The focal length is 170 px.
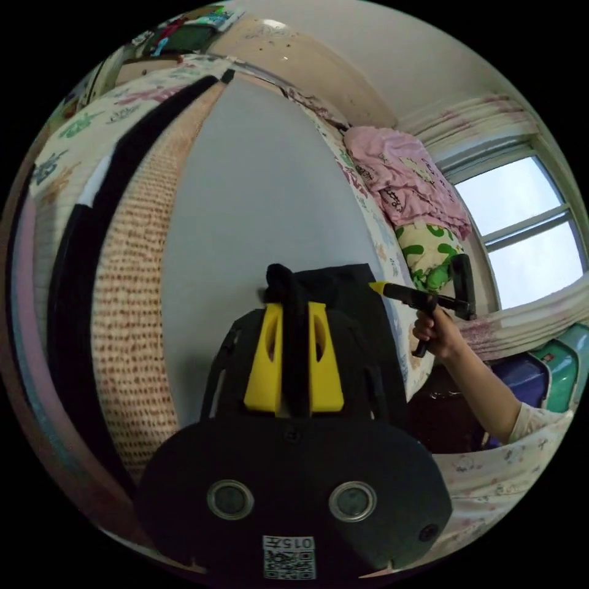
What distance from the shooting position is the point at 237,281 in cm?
20.0

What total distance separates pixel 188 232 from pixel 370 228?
603 mm

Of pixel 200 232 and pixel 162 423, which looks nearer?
pixel 162 423

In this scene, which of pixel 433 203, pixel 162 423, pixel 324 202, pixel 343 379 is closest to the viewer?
pixel 343 379

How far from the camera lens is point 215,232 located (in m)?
0.196

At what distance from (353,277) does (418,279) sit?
917mm

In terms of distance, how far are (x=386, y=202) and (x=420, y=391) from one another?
1.160m

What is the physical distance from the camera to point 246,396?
0.207 ft

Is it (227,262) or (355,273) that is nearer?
(227,262)

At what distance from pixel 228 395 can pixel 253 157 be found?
1.322 feet

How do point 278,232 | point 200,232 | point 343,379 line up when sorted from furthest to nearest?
point 278,232 > point 200,232 > point 343,379

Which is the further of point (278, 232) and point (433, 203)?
point (433, 203)

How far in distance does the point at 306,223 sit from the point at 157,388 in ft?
1.116

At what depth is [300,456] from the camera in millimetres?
40

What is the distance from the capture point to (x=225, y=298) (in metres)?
0.186

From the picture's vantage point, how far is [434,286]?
974mm

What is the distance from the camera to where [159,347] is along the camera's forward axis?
13.0 centimetres

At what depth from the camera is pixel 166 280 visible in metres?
0.148

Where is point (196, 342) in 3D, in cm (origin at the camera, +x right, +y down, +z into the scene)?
(-10.0, 4.1, 15.4)

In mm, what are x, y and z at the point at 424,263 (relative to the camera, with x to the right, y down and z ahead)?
(725, -214, 807)

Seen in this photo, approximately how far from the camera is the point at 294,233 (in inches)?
11.21

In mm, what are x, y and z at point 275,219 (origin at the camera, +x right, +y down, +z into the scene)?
(-34, -136, 267)

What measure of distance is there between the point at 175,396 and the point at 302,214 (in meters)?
0.350
